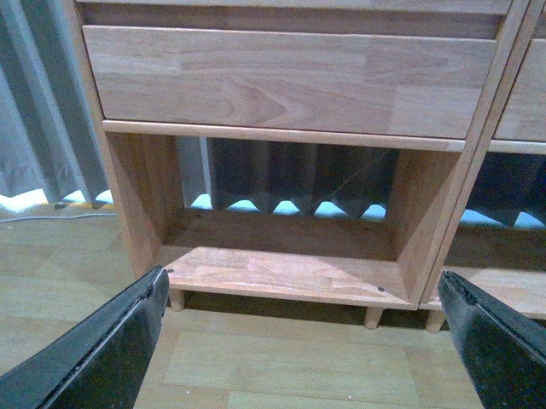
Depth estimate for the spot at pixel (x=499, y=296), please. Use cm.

70.0 cm.

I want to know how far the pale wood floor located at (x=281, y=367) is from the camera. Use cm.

68.2 cm.

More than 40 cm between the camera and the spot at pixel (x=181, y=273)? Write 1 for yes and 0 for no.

1

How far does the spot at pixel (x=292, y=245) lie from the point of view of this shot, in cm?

84.3 cm.

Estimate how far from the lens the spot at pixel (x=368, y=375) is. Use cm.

66.9 cm.

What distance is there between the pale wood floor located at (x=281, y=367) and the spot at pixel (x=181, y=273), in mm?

291 mm.

